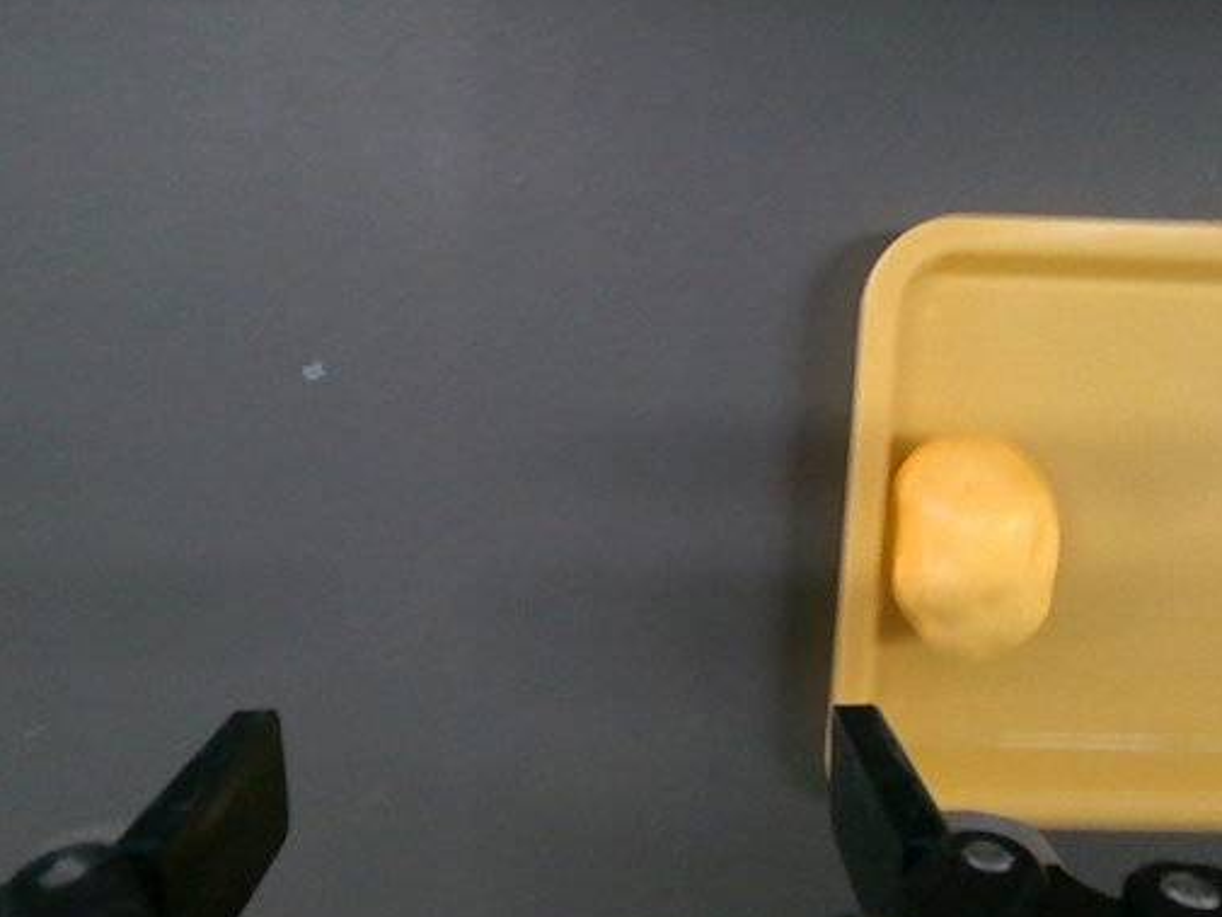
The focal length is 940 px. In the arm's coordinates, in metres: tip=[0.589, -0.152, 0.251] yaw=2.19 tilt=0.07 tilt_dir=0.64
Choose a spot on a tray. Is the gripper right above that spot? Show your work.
Tray: at (1184, 368)
Going straight down, the gripper lands at: (595, 466)
Error right in the picture ≈ 0.258 m
Error up in the picture ≈ 0.037 m
Picture right, in the arm's axes = (cos(yaw), sin(yaw)) = (cos(2.19), sin(2.19)) = (-0.580, 0.814)
Picture up, in the arm's axes = (-sin(yaw), cos(yaw)) = (-0.814, -0.580)
Move = error right × picture right + error up × picture up = 0.258 × (-0.580, 0.814) + 0.037 × (-0.814, -0.580) = (-0.180, 0.189) m
Goal = tip + move = (0.589, -0.152) + (-0.180, 0.189) = (0.409, 0.037) m
Length of the move = √((-0.180)² + 0.189²) = 0.261 m
Lined up (within 0.02 m)? 0.261 ≥ 0.02, so no
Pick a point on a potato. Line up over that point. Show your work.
Potato: at (976, 514)
Going straight down, the gripper lands at: (595, 466)
Error right in the picture ≈ 0.149 m
Error up in the picture ≈ -0.012 m
Picture right, in the arm's axes = (cos(yaw), sin(yaw)) = (cos(2.19), sin(2.19)) = (-0.580, 0.814)
Picture up, in the arm's axes = (-sin(yaw), cos(yaw)) = (-0.814, -0.580)
Move = error right × picture right + error up × picture up = 0.149 × (-0.580, 0.814) + (-0.012) × (-0.814, -0.580) = (-0.077, 0.128) m
Goal = tip + move = (0.589, -0.152) + (-0.077, 0.128) = (0.512, -0.024) m
Length of the move = √((-0.077)² + 0.128²) = 0.149 m
Lined up before moving (within 0.02 m)? 0.149 ≥ 0.02, so no
